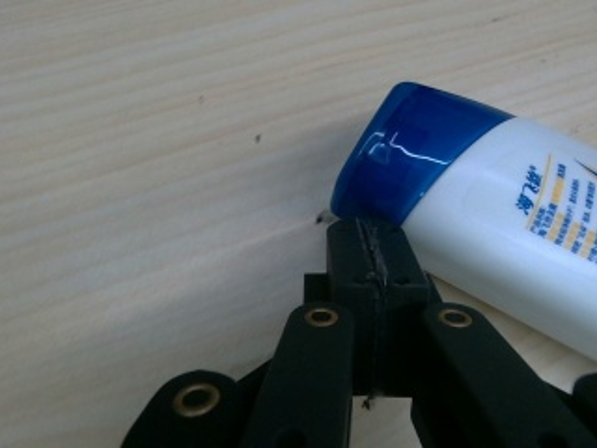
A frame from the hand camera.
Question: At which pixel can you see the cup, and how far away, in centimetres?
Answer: no cup in view

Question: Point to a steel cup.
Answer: not in view

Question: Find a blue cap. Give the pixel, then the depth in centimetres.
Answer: column 411, row 155, 10.9 cm

